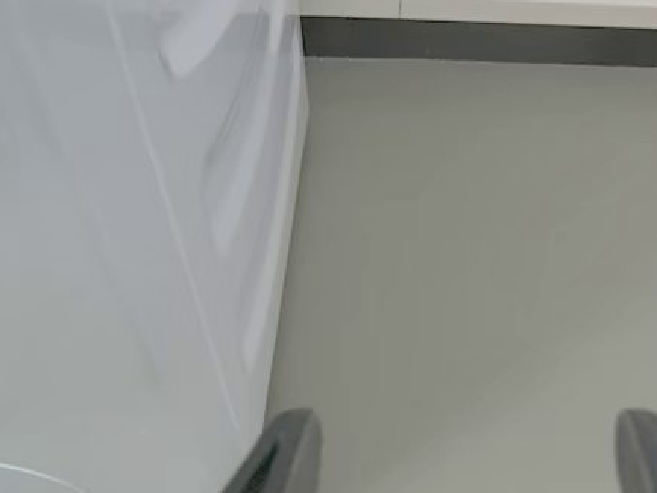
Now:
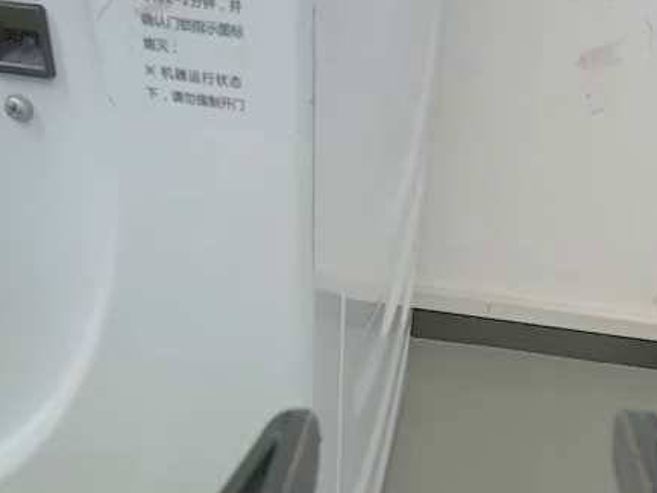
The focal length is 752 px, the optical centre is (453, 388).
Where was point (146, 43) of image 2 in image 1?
out of view
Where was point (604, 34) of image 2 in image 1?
out of view
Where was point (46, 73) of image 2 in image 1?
out of view
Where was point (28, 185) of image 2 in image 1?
out of view
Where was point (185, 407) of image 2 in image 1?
out of view
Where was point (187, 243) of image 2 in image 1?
out of view
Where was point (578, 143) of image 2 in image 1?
out of view
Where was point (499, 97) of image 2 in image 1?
out of view
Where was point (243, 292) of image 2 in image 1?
out of view
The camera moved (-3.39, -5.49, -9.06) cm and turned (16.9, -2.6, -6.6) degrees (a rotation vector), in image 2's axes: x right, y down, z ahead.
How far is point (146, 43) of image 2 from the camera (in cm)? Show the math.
Match in image 1: out of view, so can't triangulate
Depth by eye ≈ 21.7 cm
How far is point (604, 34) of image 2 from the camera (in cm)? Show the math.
Match in image 1: out of view, so can't triangulate
Depth by eye ≈ 75.9 cm
